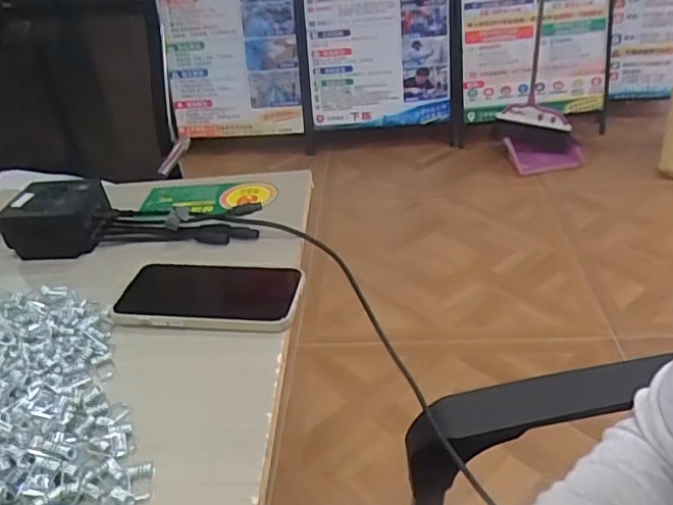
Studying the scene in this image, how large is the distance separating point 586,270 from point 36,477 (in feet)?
5.130

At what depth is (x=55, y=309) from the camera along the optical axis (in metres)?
0.477

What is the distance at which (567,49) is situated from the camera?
2.169 metres

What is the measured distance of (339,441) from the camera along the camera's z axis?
4.042 ft

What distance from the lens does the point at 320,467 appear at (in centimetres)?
119.1

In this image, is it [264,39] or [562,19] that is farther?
[264,39]

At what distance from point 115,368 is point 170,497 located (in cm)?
12.3

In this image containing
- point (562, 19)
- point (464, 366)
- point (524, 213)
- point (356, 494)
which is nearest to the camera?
point (356, 494)

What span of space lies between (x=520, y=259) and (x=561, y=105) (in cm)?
85.1

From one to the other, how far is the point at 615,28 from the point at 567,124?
379 mm

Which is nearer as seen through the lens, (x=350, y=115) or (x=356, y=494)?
(x=356, y=494)

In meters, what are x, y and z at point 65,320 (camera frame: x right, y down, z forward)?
(-0.215, 0.054, 0.464)

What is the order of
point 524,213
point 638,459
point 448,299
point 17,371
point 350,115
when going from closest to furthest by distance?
point 638,459 < point 17,371 < point 448,299 < point 524,213 < point 350,115

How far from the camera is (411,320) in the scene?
149.3cm

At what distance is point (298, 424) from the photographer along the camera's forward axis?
126.3 centimetres

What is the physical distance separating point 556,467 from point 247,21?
2.273 meters

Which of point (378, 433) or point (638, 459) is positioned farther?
point (378, 433)

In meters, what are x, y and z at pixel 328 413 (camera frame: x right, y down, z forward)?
(-0.017, 0.355, 1.287)

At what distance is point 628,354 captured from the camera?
1381mm

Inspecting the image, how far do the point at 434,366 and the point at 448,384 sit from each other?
50 mm

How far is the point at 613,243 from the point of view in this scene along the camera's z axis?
172.1cm

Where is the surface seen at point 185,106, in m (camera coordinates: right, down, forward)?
(-0.654, -0.629, 2.539)

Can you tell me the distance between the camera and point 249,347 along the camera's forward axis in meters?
0.431
